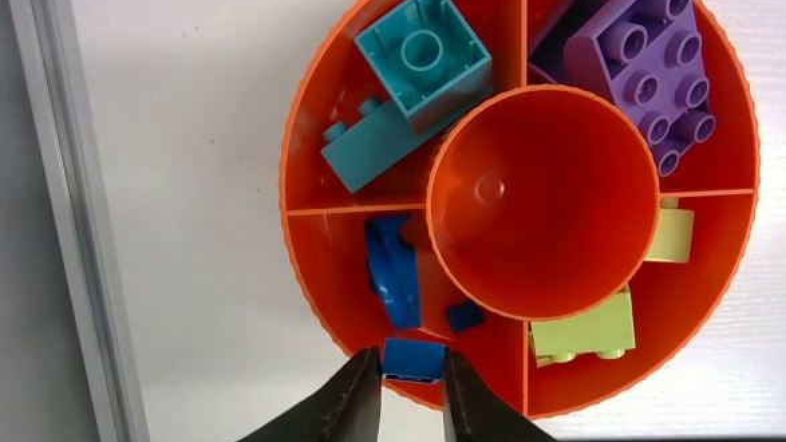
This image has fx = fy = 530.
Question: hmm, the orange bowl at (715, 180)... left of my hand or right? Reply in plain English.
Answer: The orange bowl at (715, 180) lies to the gripper's right.

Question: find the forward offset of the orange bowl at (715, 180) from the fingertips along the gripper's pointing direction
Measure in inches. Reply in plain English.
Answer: In the gripper's forward direction, the gap from the tips to the orange bowl at (715, 180) measures 2.3 in.

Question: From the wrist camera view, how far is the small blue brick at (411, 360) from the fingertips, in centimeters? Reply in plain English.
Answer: The small blue brick at (411, 360) sits 0.6 cm from the gripper's fingertips.

